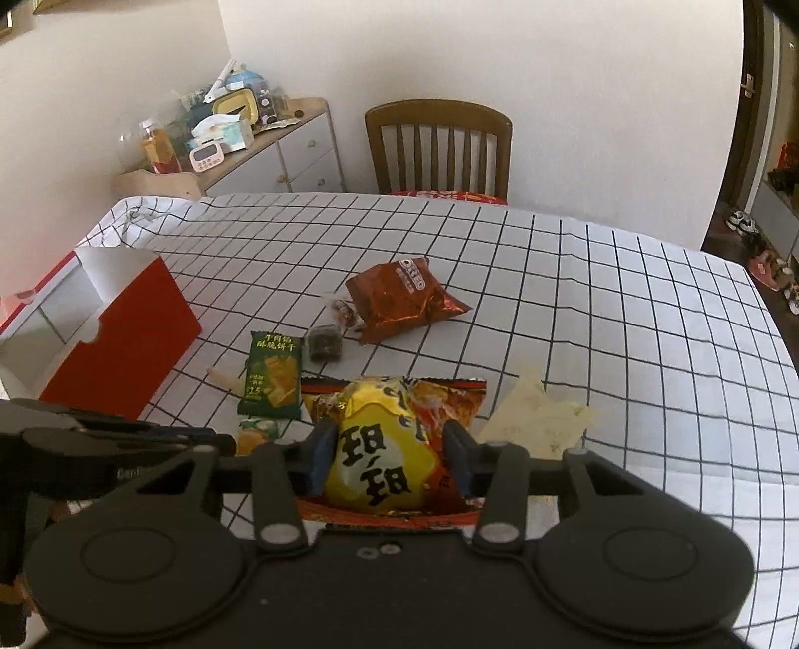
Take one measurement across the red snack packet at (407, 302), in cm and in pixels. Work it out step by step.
Real size ≈ 6.4 cm
Edge pixels: (393, 261), (416, 326)
Apparent size = √((416 - 393)² + (326 - 261)²) = 69 px
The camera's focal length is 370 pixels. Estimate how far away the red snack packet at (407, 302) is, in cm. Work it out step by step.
Depth = focal length × real size / apparent size = 370 × 6.4 / 69 = 34.3 cm
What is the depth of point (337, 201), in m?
0.550
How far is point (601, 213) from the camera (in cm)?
98.1
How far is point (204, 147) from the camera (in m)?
0.709
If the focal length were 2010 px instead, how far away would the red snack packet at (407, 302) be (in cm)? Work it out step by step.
Depth = focal length × real size / apparent size = 2010 × 6.4 / 69 = 186.4 cm
